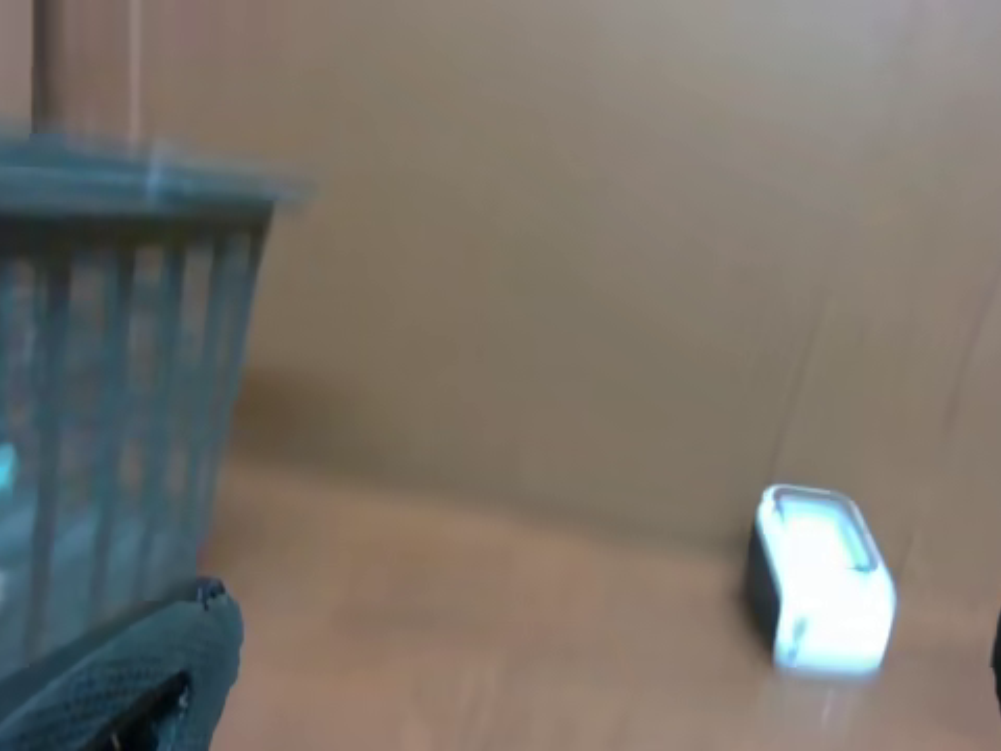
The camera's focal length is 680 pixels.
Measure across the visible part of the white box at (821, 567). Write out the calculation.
Actual size ≈ 15.2 cm
Endpoints: (815, 674), (826, 491)
Apparent size = sqrt((826 - 815)^2 + (674 - 491)^2) = 183 px
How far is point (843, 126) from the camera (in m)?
0.576
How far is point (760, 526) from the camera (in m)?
0.563
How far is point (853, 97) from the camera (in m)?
0.570
